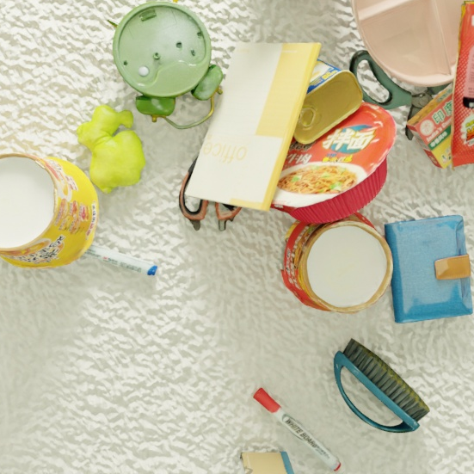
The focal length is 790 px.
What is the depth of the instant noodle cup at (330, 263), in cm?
97.0
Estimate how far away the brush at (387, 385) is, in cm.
100.2
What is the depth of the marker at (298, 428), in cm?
100.4
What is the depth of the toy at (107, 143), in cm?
96.3
